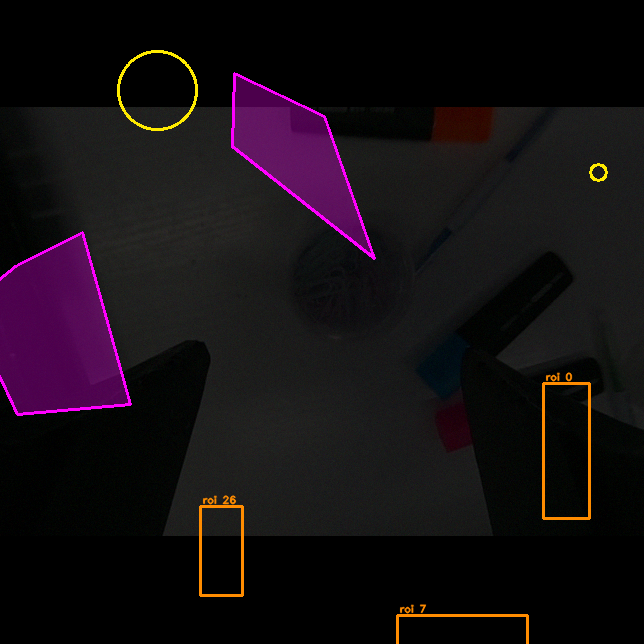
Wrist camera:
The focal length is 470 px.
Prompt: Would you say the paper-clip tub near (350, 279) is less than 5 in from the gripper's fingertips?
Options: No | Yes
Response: Yes

